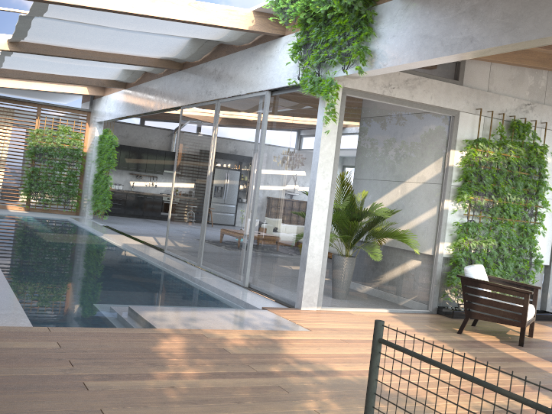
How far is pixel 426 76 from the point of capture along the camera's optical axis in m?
8.51

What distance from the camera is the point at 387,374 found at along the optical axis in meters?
5.36

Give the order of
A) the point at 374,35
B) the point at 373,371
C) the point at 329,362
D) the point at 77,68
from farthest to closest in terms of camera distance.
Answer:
the point at 77,68 > the point at 374,35 > the point at 329,362 > the point at 373,371

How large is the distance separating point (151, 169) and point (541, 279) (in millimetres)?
14884

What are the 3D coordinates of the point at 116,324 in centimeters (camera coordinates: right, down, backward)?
(-150, 111, -641)

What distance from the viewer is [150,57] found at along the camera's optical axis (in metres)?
12.4

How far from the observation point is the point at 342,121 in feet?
26.2

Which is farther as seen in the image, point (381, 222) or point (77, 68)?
point (77, 68)

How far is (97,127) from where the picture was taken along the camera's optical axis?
19092mm

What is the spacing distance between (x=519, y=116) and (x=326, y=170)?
3.14 m

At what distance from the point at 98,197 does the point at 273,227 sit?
10610 mm

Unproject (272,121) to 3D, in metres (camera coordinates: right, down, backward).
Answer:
(-0.05, -1.17, -9.26)

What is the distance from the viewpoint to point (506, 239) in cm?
907

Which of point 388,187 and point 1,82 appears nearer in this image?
point 388,187

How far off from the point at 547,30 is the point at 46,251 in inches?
342

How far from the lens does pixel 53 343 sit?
16.8 feet

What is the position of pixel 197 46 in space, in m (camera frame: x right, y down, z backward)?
(-1.31, -2.67, -11.25)

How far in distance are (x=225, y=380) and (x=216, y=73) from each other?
7.22 m

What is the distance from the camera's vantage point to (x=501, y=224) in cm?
898

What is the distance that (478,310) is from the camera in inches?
294

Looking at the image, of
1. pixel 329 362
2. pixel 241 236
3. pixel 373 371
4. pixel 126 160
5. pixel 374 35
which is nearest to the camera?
pixel 373 371

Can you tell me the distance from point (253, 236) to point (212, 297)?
1.17 metres

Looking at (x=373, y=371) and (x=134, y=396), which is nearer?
(x=373, y=371)
